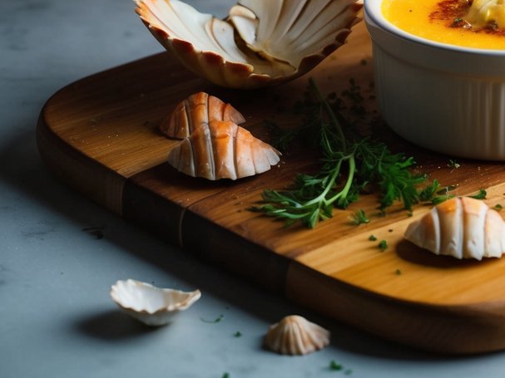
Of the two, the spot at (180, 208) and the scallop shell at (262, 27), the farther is the scallop shell at (262, 27).
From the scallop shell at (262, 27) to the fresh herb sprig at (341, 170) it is 11.1 cm.
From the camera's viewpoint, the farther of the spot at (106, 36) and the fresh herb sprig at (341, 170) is the spot at (106, 36).
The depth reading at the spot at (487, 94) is 62.1 cm.
